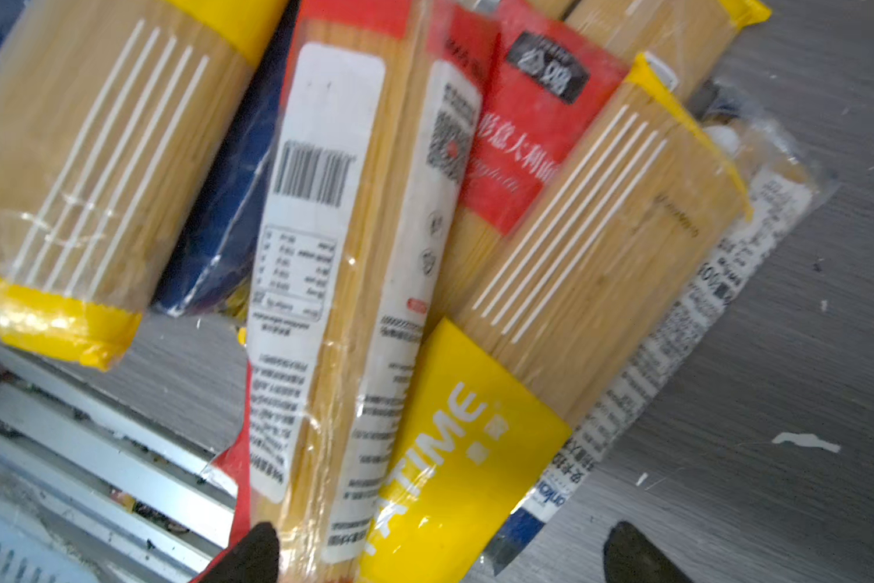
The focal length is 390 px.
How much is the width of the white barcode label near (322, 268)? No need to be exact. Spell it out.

Three centimetres.

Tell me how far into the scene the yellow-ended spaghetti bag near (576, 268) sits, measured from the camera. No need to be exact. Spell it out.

Eighteen centimetres.

